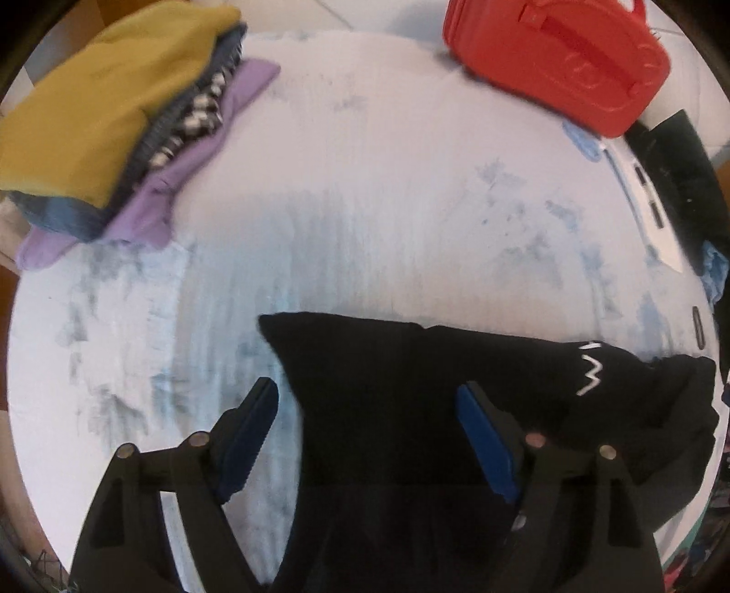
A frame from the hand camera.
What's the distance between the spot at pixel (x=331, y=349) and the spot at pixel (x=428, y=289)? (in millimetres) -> About 63 millimetres
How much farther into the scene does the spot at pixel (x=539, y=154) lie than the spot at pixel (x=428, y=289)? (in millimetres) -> About 52 millimetres
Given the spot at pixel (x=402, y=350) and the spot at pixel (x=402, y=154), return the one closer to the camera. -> The spot at pixel (x=402, y=350)
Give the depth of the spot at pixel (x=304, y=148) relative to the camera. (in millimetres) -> About 176 millimetres
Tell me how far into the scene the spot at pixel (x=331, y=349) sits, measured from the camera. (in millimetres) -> About 136 millimetres
